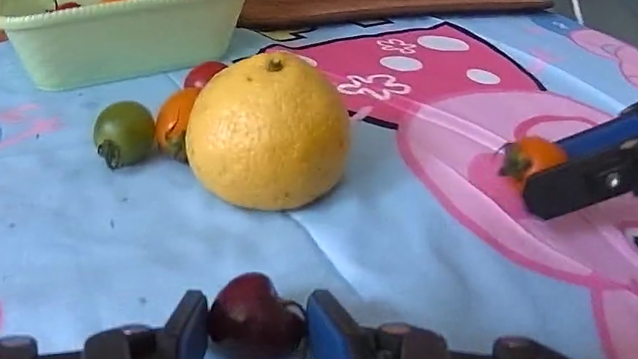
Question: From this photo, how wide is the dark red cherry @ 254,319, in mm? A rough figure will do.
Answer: 27 mm.

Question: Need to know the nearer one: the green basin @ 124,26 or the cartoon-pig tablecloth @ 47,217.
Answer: The cartoon-pig tablecloth.

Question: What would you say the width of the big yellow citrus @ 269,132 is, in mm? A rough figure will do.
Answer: 64 mm.

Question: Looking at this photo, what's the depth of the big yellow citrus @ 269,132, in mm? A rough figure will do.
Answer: 196 mm.

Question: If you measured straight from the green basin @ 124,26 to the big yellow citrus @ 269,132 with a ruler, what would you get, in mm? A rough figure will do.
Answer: 165 mm.

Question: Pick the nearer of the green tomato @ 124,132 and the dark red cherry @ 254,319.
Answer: The dark red cherry.

